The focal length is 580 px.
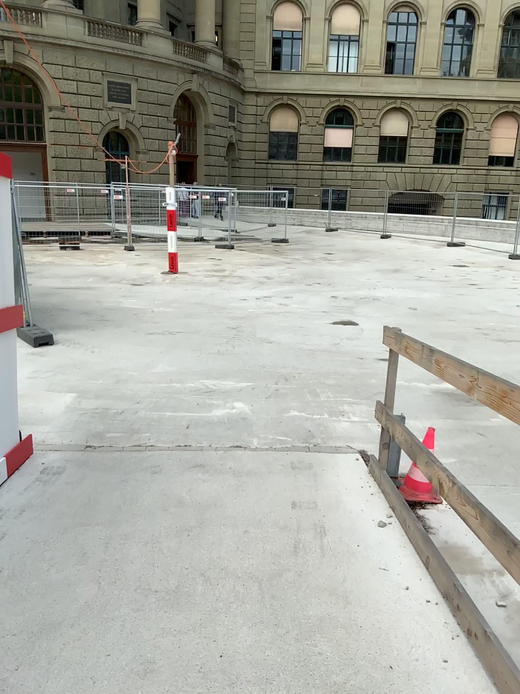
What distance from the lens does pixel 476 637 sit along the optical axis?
2.18m

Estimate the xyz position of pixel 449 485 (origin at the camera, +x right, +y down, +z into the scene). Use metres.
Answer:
(0.83, 0.62, 2.54)

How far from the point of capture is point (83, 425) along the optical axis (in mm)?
4832

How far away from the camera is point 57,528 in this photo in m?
3.15

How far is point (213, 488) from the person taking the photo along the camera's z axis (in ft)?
12.2

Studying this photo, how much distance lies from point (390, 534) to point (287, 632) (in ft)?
3.37

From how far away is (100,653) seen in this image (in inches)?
86.2

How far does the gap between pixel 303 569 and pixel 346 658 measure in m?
0.62

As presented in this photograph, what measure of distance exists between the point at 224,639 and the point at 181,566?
0.58 m

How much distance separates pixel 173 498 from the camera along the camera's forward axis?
11.6ft

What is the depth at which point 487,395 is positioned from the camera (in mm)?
2348

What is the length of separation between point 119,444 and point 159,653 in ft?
7.88

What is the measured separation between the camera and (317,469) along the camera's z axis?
13.3 feet

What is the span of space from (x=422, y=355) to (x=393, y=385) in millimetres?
763

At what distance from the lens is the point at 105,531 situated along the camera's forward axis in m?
3.12

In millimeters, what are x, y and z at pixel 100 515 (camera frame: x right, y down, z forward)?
(-923, 975, 3311)

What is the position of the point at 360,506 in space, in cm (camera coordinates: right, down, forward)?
(60, 98, 349)
